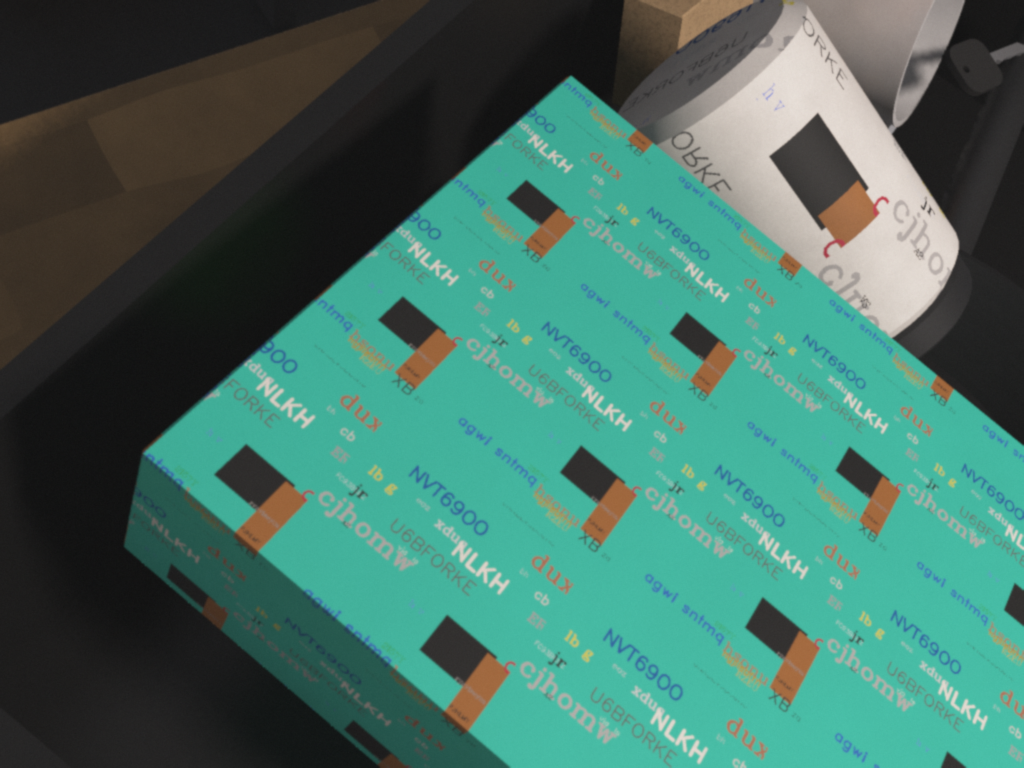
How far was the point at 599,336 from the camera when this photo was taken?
32.0 cm

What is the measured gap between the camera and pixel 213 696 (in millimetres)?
450

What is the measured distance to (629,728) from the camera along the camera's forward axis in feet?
0.875

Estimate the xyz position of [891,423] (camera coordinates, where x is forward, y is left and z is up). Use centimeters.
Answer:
(34.3, -11.4, -1.2)

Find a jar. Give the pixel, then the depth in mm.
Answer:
[808,165], 404 mm

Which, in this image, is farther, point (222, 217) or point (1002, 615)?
point (222, 217)

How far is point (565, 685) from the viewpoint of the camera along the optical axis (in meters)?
0.266

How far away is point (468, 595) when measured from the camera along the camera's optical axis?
0.880 ft

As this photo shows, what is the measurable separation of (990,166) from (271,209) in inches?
13.71

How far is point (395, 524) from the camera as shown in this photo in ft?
0.887

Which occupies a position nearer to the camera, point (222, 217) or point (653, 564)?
point (653, 564)

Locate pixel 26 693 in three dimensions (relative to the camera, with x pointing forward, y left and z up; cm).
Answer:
(43.7, 18.5, -11.8)

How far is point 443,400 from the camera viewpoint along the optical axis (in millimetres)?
291

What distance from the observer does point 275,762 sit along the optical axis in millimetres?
444

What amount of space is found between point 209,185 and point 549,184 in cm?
26.8

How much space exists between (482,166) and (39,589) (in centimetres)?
22.9

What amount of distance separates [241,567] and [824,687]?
5.84 inches

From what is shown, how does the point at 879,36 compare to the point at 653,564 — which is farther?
the point at 879,36
